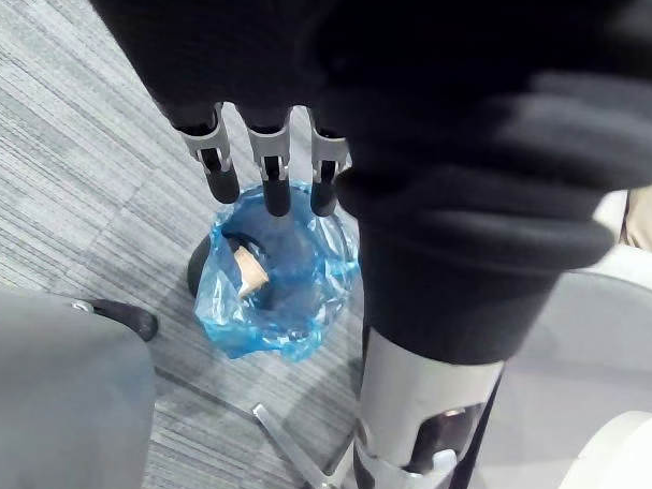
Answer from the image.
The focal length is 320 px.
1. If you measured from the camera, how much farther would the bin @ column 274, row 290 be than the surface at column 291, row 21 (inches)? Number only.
21.2
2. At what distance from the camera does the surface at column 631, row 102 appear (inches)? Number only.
1.7
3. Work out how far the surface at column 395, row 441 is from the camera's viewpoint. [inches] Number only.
3.2
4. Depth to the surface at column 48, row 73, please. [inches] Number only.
20.4
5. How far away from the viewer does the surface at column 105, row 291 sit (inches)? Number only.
20.9
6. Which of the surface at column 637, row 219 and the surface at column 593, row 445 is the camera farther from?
surface at column 637, row 219
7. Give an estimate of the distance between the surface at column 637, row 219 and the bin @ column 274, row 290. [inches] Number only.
30.2
